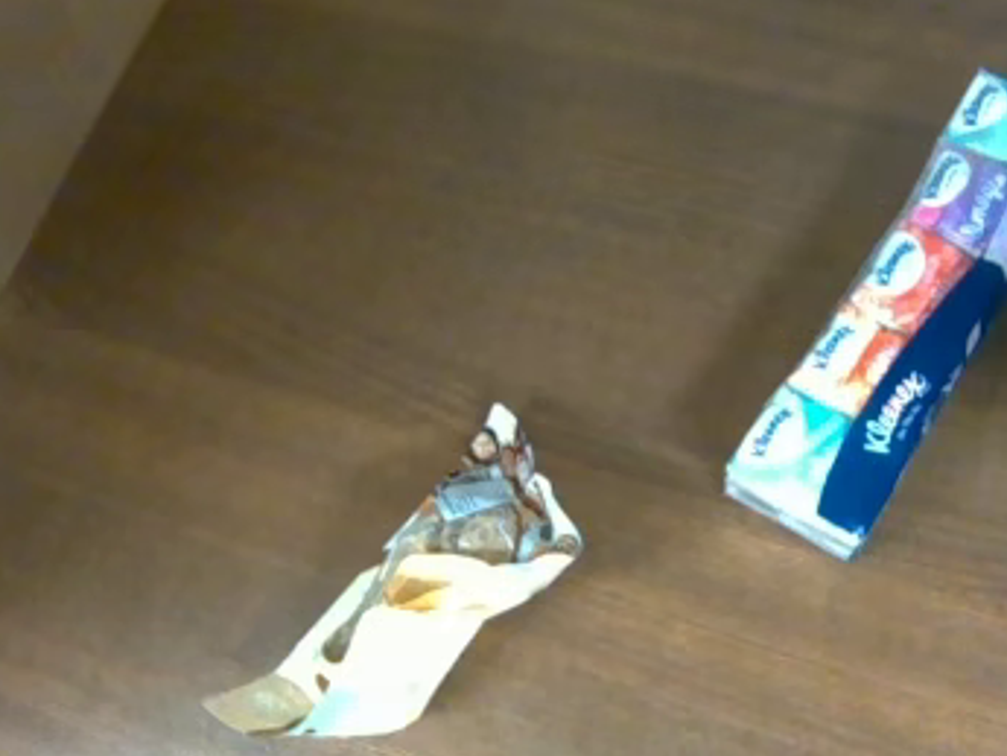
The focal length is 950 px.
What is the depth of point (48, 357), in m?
0.600
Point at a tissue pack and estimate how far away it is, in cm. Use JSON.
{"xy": [915, 307], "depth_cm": 46.9}
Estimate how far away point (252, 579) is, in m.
0.533
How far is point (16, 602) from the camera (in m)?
0.548
